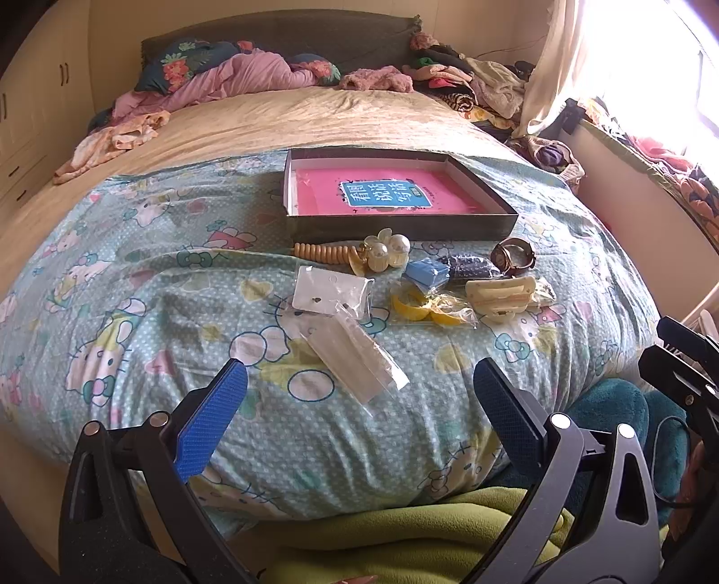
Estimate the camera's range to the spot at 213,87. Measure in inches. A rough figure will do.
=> 40 inches
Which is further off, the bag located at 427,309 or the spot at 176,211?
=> the spot at 176,211
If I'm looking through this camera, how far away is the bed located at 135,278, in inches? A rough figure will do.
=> 9 inches
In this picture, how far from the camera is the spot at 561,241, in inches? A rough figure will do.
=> 14 inches
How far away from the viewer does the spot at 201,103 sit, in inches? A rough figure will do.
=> 41 inches
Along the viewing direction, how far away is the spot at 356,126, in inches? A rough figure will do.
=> 26 inches
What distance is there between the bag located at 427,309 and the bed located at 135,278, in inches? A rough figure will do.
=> 12 inches
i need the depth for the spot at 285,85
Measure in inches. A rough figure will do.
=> 45 inches
